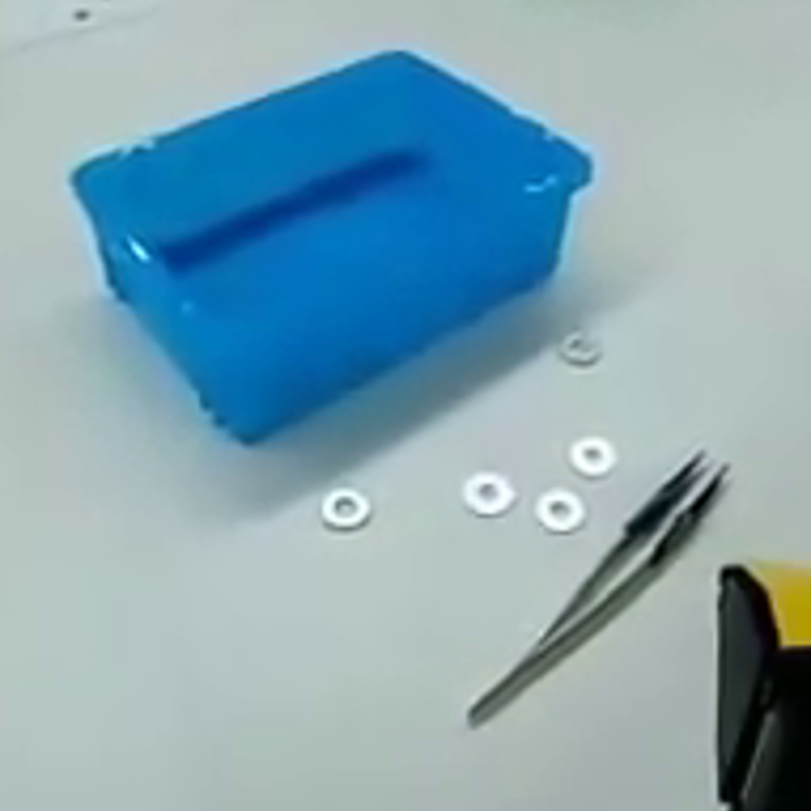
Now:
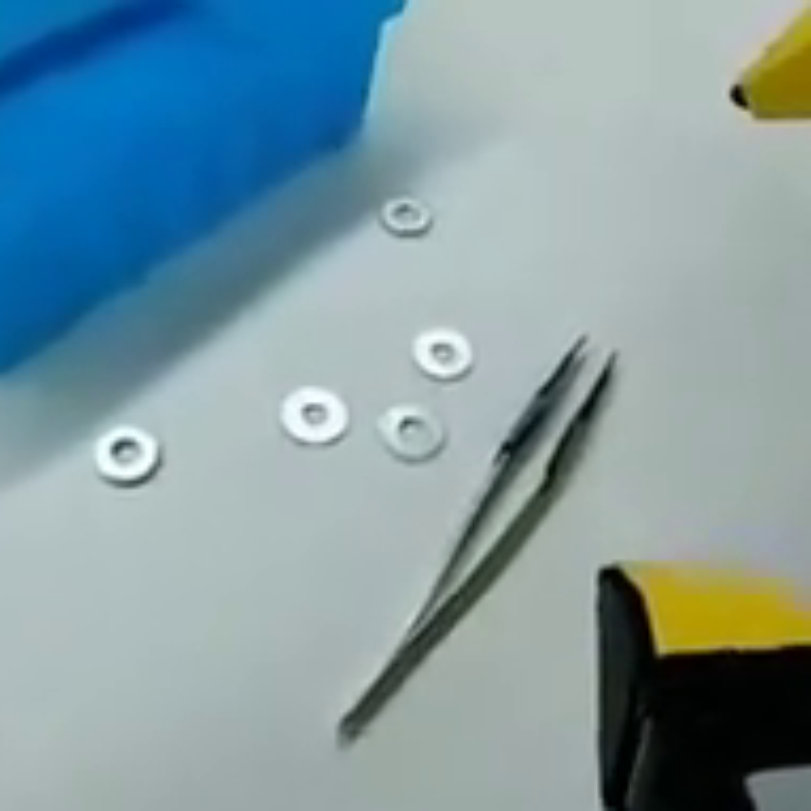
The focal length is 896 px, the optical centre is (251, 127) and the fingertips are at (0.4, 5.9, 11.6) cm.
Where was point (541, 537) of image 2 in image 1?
[645, 600]
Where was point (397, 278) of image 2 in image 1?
[566, 396]
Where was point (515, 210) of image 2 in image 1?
[668, 348]
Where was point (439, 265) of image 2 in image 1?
[601, 388]
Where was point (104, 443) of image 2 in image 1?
[329, 499]
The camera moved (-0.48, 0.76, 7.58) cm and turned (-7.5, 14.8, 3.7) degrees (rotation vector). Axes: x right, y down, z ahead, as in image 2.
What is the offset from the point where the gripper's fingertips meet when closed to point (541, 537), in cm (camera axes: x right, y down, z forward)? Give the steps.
Match in image 1: (645, 600)
Lens distortion: too large to triangulate
Estimated depth ~ 18.8 cm
Right of the camera ~ 6.8 cm
Down from the camera ~ 9.7 cm
From the fingertips = (right, down, depth) - fingertips = (6.8, 9.7, 18.8) - (0.4, 5.9, 11.6) = (6.4, 3.8, 7.2) cm
Between the fingers? no
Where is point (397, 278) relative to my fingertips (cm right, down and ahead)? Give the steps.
Match in image 1: (566, 396)
Lens distortion: too large to triangulate
Estimated depth ~ 24.9 cm
Right of the camera = (x - centre x) * depth / focal length = (397 - 251) * 24.9 / 896 = 4.1 cm
Down from the camera = (y - centre y) * depth / focal length = (278 - 127) * 24.9 / 896 = 4.2 cm
From the fingertips = (right, down, depth) - fingertips = (4.1, 4.2, 24.9) - (0.4, 5.9, 11.6) = (3.7, -1.7, 13.3) cm
Between the fingers? no
